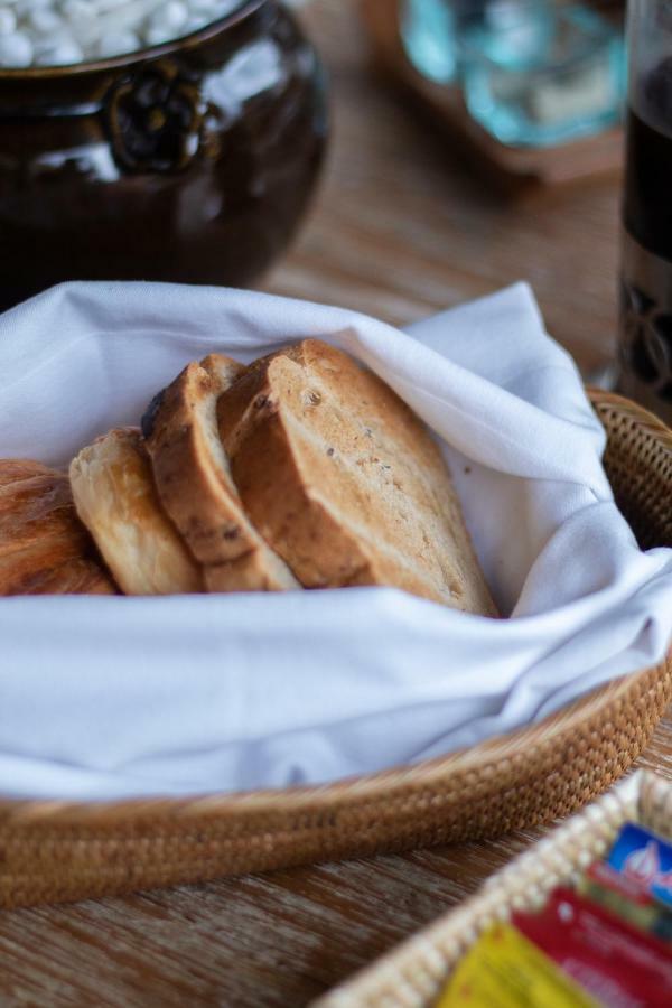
From where this photo was taken, how far away is the bread slice at (347,478)? (Unit: meters)
0.556 m

I want to know how far the spot at pixel (140,17) is from the camera. (Unit: meters)
0.669 m

Estimate depth: the spot at pixel (83,391). (Unit: meters)
0.631 m

